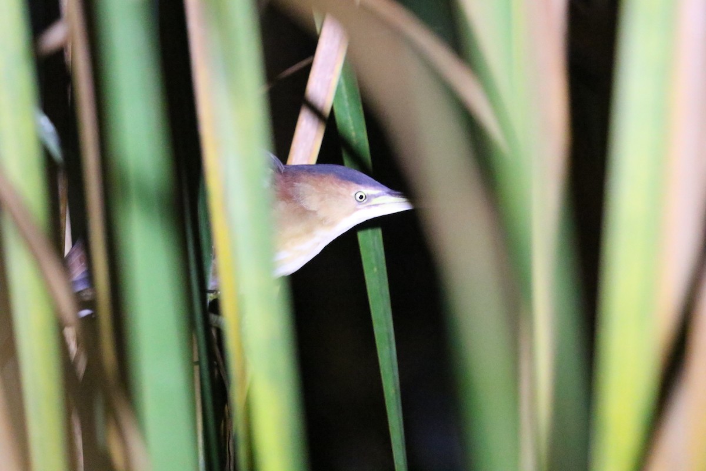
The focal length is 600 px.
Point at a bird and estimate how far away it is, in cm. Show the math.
Position in the image: (296, 215)
Edge pixels: (70, 277), (398, 192)
Size in pixels = sqrt((398 - 70)^2 + (277 - 192)^2) = 339 px
Real size: about 29.0 cm
Distance from the camera = focal length * real size / size in pixels = 600 * 29.0 / 339 = 51.3 cm
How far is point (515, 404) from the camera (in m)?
0.236
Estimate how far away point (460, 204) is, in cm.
23.2
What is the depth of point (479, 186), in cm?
23.6
